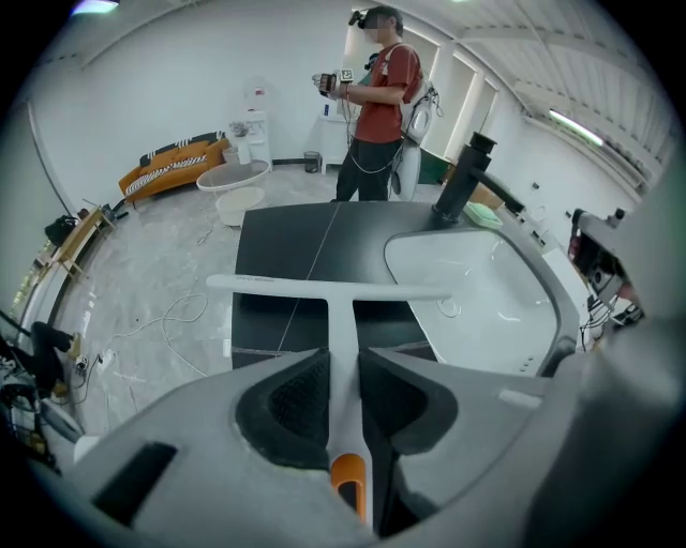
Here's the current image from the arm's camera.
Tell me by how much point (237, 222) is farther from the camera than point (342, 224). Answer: 37.7 in.
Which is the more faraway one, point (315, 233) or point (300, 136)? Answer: Point (300, 136).
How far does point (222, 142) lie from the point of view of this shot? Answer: 61.6 in.
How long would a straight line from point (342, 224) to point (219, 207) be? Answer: 55.4 in.
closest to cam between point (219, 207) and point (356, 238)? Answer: Point (356, 238).
